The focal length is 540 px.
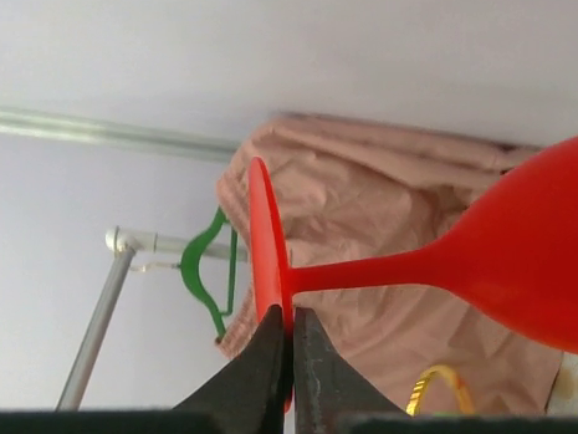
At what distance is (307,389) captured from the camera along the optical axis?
86 mm

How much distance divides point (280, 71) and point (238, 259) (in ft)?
0.984

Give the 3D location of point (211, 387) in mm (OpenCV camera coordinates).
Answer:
(-13, 28, 87)

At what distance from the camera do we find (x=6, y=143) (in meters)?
0.826

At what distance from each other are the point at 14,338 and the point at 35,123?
1.088 ft

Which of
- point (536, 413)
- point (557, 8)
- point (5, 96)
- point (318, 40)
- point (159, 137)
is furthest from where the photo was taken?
point (159, 137)

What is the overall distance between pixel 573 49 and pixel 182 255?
0.503 meters

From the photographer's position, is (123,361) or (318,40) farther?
(123,361)

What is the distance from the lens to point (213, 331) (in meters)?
0.852

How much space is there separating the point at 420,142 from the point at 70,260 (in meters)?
0.559

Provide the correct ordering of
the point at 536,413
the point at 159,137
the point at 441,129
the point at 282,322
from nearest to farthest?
the point at 282,322 < the point at 441,129 < the point at 536,413 < the point at 159,137

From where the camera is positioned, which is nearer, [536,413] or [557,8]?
[557,8]

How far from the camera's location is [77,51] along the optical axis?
479 millimetres

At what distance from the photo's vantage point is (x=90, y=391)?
0.834 meters

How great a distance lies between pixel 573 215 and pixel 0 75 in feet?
2.043

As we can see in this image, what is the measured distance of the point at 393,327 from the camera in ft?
2.401

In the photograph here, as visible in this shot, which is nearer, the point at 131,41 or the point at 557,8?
the point at 557,8

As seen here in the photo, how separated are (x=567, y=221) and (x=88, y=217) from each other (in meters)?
0.798

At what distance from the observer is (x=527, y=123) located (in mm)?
526

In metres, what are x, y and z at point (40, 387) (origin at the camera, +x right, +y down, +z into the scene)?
(-0.390, 0.267, 0.830)

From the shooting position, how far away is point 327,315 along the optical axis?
28.06 inches

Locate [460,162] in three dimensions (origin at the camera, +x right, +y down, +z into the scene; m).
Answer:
(0.200, -0.063, 0.629)

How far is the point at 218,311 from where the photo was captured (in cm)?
72.7
